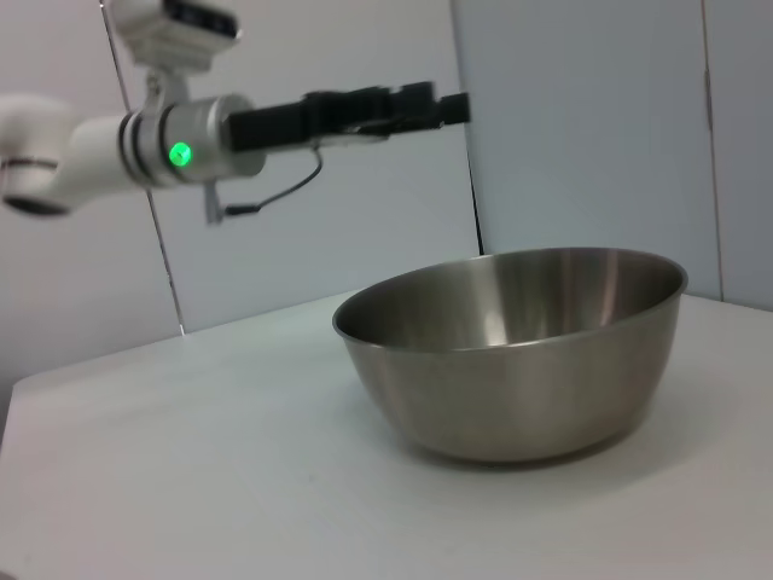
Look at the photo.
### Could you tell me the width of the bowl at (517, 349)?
189 mm or so.

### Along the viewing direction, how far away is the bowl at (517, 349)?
Roughly 389 mm from the viewpoint.

